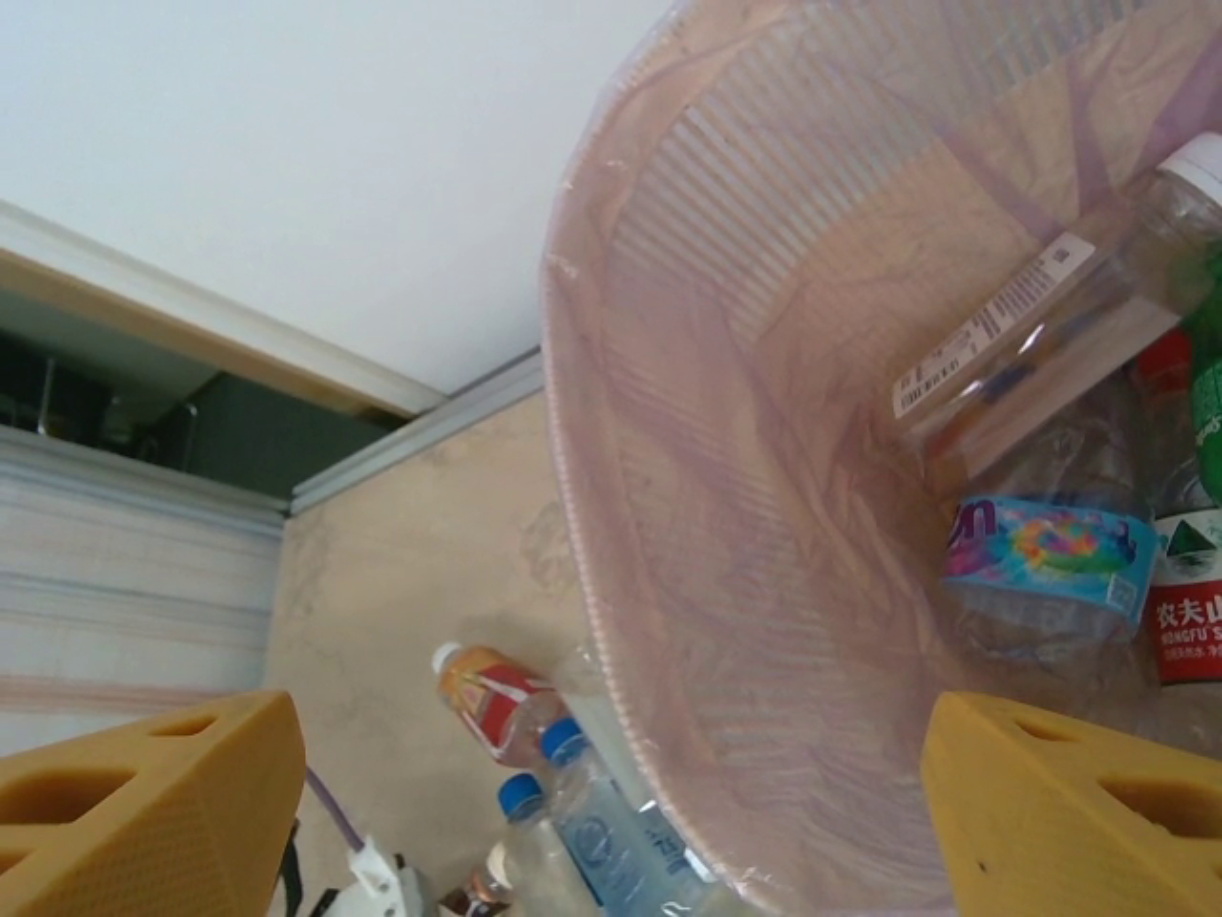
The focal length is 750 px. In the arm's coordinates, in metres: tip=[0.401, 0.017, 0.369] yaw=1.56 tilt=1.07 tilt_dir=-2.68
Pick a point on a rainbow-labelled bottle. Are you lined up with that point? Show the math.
Rainbow-labelled bottle: pixel (1051, 554)
Where the gripper would land if lowered vertically: (1112, 783)
Error right in the image ≈ 0.015 m (as if seen from straight overhead; perspective puts the point's pixel left of the landing spot)
Error up in the image ≈ 0.076 m
Image right, in the arm's axes = (cos(yaw), sin(yaw)) = (cos(1.56), sin(1.56)) = (0.011, 1.000)
Image up, in the arm's axes = (-sin(yaw), cos(yaw)) = (-1.000, 0.011)
Move = error right × image right + error up × image up = 0.015 × (0.011, 1.000) + 0.076 × (-1.000, 0.011) = (-0.076, 0.016) m
Target = tip + move = (0.401, 0.017) + (-0.076, 0.016) = (0.325, 0.033) m
Length of the move = √((-0.076)² + 0.016²) = 0.078 m
Lined up (within 0.02 m)? 0.078 ≥ 0.02, so no
